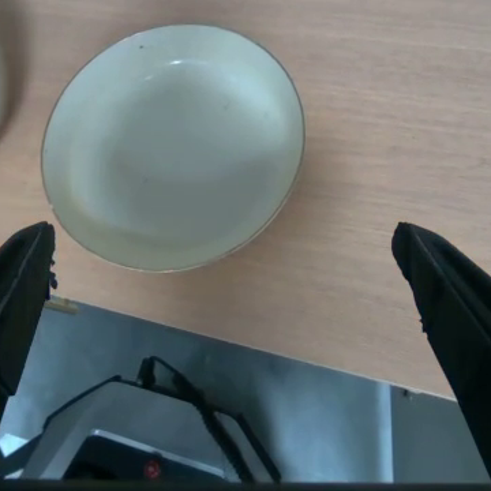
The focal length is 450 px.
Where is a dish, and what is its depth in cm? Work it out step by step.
Location: (173, 143)
Edge pixels: (52, 208), (294, 87)
Apparent span = √((294 − 52)² + (208 − 87)²) = 271 px
Real span ≈ 14.6 cm
Distance = focal length × real span / apparent span = 450 × 14.6 / 271 = 24.2 cm
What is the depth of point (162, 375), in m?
0.978
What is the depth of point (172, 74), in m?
0.273
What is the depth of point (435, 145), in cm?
23.9
